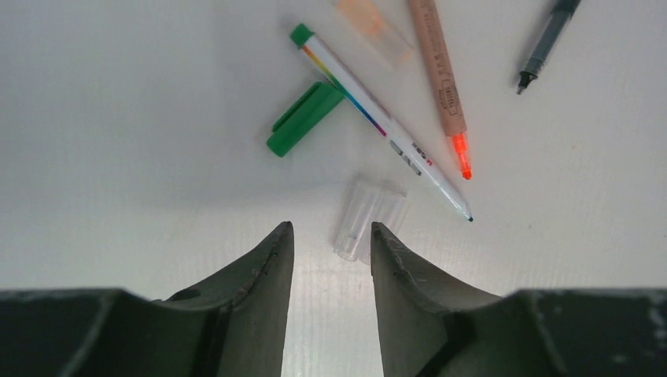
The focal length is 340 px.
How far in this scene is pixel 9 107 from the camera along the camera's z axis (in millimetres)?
150

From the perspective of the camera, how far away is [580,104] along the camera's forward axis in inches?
7.12

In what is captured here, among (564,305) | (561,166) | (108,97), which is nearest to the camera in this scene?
(564,305)

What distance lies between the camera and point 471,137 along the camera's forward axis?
17.8 centimetres

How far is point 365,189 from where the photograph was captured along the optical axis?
0.178 metres

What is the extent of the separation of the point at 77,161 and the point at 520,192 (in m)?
0.228

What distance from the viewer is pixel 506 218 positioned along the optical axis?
0.192 meters

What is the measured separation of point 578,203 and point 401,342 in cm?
17.5

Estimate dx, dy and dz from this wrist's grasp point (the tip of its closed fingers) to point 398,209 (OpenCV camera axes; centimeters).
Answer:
(3.6, -0.7, 3.3)

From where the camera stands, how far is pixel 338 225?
0.593 feet

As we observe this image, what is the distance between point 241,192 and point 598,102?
0.197 metres

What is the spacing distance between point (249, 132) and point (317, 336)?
12.2cm

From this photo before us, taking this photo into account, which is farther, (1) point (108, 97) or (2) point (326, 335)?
(2) point (326, 335)

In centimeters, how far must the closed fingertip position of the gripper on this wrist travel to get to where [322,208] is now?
3.0

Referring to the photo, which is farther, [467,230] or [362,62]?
[467,230]

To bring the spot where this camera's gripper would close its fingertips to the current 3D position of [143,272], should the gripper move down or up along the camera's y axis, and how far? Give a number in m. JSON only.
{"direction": "down", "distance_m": 0.025}

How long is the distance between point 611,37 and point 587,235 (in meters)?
0.110

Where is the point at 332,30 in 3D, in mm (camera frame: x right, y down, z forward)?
(-1, -74, 157)

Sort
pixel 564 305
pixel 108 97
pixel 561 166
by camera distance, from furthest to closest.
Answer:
pixel 561 166 → pixel 108 97 → pixel 564 305

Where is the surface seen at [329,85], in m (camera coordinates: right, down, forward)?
(-0.002, -0.048, 0.156)

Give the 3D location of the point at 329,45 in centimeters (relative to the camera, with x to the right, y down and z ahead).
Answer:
(-0.2, -6.8, 15.9)

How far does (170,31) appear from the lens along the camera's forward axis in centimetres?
14.9

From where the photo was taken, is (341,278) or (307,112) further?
(341,278)

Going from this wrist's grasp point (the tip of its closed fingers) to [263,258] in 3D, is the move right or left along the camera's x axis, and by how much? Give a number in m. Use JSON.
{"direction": "left", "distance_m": 0.020}

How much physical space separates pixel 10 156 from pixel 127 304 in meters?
0.177

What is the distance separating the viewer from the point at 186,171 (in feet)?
0.541

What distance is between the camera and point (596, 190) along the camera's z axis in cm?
19.5
